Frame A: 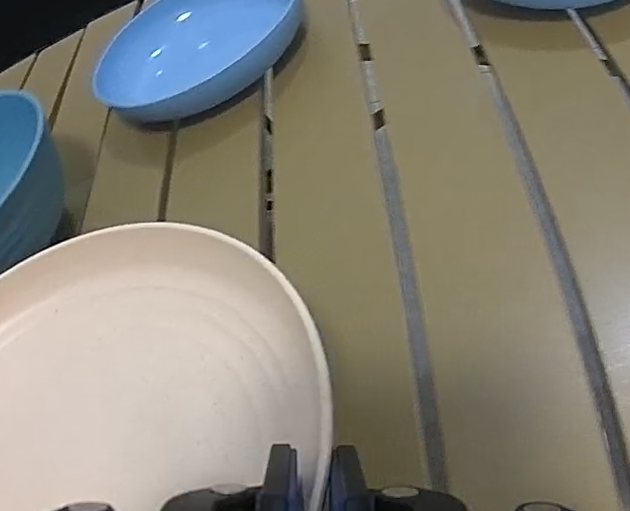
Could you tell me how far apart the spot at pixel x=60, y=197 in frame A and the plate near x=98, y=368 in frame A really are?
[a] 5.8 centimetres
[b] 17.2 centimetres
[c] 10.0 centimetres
b
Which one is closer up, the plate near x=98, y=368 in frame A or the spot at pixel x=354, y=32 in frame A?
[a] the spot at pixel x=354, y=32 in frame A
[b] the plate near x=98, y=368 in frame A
b
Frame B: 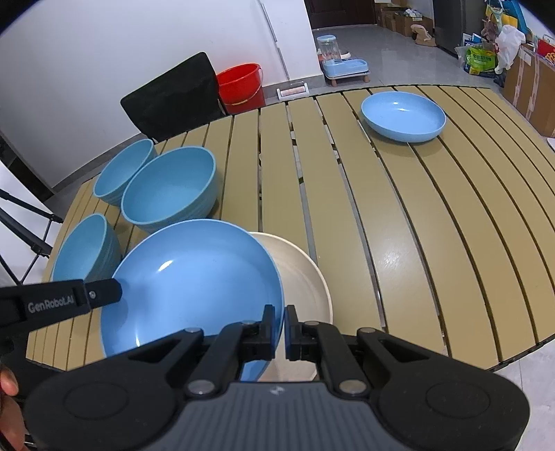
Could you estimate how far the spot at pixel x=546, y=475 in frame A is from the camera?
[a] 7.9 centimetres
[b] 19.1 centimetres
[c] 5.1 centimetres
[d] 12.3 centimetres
b
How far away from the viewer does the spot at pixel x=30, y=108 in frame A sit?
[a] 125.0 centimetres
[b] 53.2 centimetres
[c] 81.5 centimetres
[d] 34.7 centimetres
d
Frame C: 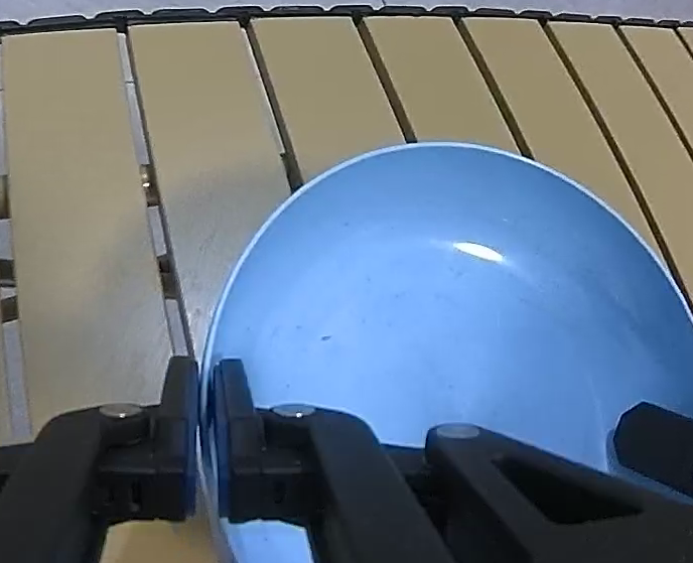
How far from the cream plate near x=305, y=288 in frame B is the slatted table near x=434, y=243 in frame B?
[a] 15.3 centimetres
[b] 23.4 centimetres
a
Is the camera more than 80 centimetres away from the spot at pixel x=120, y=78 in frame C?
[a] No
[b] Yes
a
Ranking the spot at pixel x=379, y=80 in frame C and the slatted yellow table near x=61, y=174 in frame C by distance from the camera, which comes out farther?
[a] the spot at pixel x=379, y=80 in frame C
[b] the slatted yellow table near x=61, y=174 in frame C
a
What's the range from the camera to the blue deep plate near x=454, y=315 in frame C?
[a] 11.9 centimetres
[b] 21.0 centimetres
b
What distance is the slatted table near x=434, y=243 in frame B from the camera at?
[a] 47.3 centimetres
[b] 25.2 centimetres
b
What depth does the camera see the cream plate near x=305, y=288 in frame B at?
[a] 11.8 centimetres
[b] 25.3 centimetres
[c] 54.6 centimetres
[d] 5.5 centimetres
b
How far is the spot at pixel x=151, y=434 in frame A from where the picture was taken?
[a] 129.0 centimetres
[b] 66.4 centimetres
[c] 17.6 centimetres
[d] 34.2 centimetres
c
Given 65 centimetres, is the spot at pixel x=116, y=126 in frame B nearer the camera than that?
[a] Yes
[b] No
b
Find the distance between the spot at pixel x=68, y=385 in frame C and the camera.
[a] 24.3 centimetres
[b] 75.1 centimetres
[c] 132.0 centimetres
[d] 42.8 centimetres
a
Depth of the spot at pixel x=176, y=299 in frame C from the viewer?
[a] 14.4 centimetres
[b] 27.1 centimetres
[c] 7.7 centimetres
b
